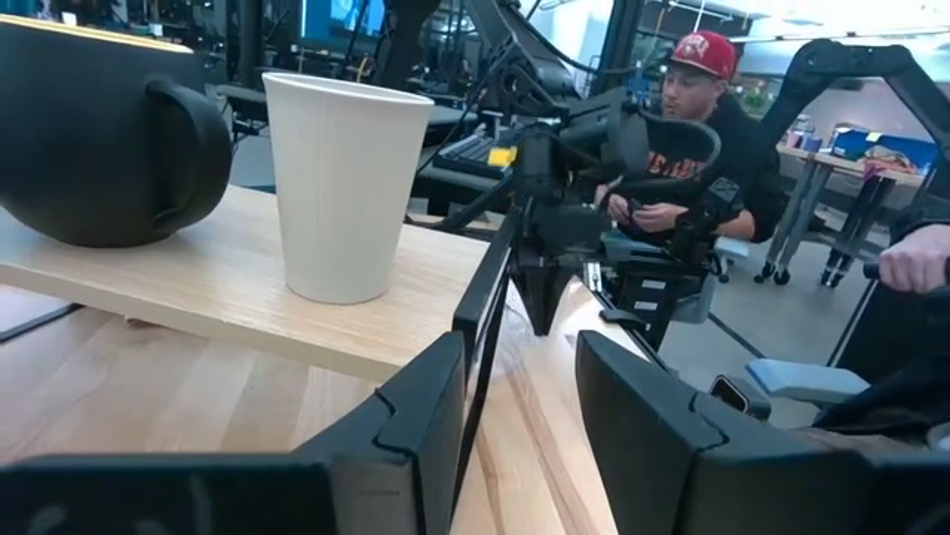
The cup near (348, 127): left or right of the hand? Left.
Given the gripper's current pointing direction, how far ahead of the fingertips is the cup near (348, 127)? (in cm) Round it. 12 cm.
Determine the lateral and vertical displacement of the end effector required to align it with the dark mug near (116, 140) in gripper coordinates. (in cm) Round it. Left 18 cm and up 4 cm.
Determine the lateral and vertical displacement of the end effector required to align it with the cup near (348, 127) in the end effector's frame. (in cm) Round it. Left 7 cm and up 4 cm.
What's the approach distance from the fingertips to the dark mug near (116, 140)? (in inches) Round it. 5 in.
